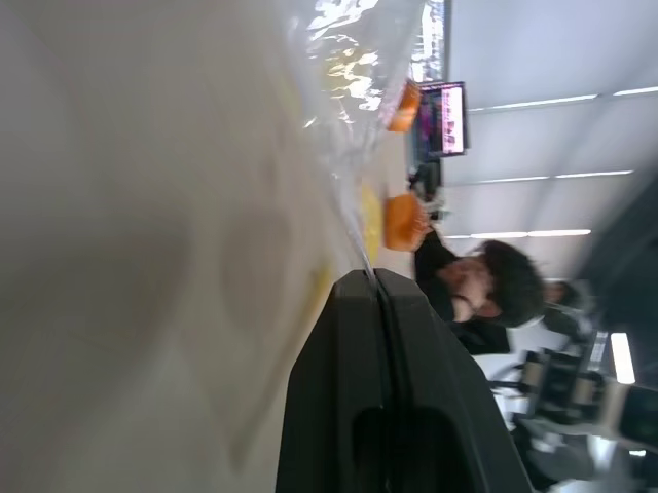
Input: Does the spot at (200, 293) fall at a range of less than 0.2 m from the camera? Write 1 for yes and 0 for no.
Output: 1
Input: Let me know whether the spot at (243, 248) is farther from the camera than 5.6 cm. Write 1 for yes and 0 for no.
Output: 1
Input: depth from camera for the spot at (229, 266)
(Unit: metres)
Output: 0.122 m.
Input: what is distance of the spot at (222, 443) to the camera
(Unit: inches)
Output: 4.5 in.
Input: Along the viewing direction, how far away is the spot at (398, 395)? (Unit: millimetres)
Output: 61 mm.
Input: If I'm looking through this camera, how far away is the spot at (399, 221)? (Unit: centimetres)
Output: 45.5 cm.
